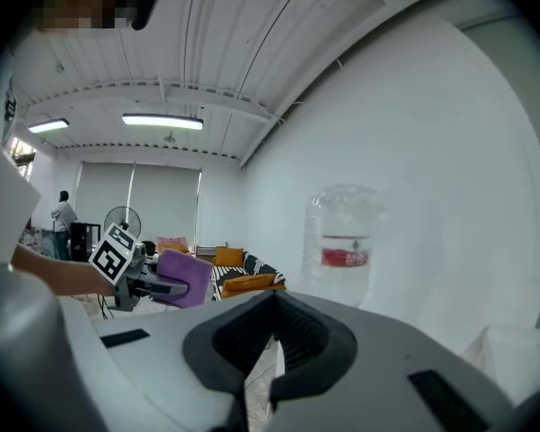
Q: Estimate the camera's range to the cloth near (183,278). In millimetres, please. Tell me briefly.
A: Measured from the camera, the cloth near (183,278) is 260 mm away.
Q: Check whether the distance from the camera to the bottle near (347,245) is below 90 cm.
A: Yes.
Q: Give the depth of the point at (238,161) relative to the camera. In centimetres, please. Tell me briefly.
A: From the viewpoint of this photo, the point at (238,161) is 352.0 cm away.
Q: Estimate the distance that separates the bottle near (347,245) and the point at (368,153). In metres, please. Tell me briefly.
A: The real-world distance between the bottle near (347,245) and the point at (368,153) is approximately 0.704 m.
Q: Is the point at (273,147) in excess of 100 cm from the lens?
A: Yes.
